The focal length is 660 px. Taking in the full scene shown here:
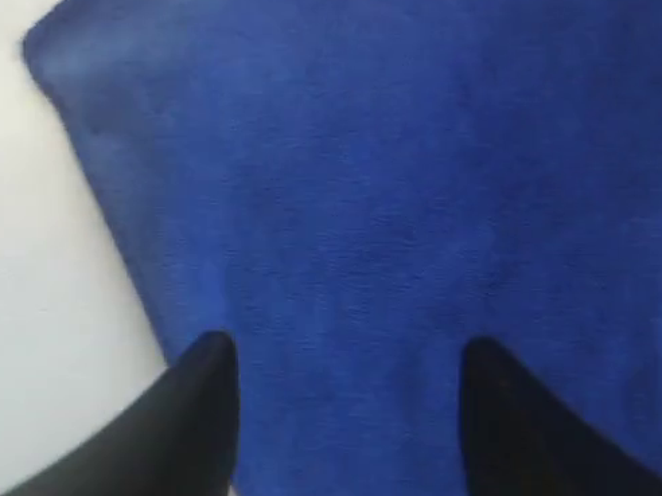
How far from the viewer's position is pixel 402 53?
176 mm

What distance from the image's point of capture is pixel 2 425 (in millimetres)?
222

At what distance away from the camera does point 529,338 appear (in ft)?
0.593

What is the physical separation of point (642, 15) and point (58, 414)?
20.4 centimetres

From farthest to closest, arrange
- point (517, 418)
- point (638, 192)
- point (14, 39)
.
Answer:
1. point (14, 39)
2. point (638, 192)
3. point (517, 418)

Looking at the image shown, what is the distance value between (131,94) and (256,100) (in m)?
0.039

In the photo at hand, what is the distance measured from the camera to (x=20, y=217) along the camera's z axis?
0.691ft

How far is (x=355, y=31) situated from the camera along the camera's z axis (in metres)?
0.178

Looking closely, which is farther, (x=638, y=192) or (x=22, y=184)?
(x=22, y=184)

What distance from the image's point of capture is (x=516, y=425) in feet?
0.289

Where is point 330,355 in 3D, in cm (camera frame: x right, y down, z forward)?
(0.0, 3.1, 19.3)

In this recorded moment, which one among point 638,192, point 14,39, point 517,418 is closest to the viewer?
point 517,418

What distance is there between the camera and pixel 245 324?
0.646 feet

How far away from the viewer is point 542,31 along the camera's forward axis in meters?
0.166

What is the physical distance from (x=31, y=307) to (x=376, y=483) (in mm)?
119

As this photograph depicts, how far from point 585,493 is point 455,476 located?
4.91 inches

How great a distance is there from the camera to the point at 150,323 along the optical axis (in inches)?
8.09

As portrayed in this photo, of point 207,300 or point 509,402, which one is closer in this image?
point 509,402

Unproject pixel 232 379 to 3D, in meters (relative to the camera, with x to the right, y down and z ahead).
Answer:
(-0.016, 0.022, 0.113)

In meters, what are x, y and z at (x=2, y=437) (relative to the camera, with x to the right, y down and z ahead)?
(-0.106, 0.061, 0.223)

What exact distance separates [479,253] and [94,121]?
0.393ft

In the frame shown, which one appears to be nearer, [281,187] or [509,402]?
[509,402]

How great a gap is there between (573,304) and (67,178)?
0.152 meters
